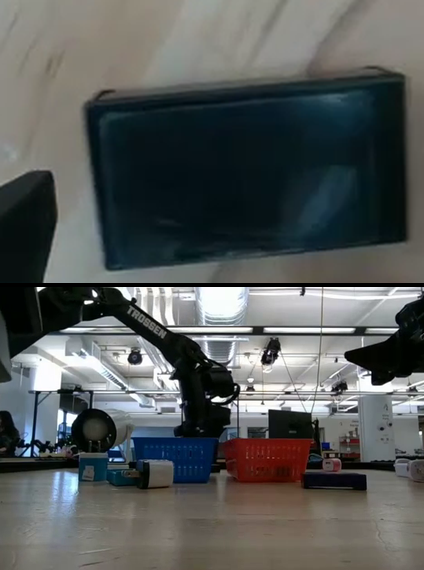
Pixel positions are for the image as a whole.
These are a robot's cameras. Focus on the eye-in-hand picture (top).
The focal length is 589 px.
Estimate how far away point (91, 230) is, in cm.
12.7
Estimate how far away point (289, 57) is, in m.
0.122
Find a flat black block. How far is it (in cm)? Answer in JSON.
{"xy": [247, 167], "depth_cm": 11.0}
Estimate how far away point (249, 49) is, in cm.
12.2
